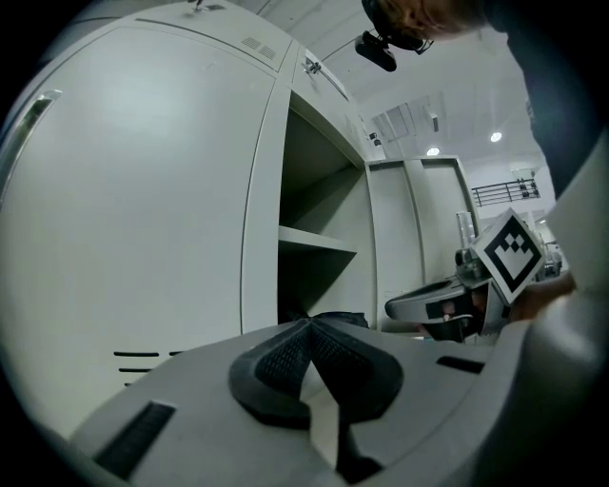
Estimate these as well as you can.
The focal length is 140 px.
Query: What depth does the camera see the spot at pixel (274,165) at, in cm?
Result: 12.3 centimeters from the camera.
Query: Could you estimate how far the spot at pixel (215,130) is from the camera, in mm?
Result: It's roughly 84 millimeters from the lens.
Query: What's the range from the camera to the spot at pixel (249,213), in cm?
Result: About 10.2 centimeters.
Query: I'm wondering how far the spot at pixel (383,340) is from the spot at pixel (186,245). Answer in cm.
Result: 12.7 centimeters
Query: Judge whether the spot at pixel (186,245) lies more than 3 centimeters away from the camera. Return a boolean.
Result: true
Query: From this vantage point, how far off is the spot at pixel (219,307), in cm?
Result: Its depth is about 7.9 centimeters.
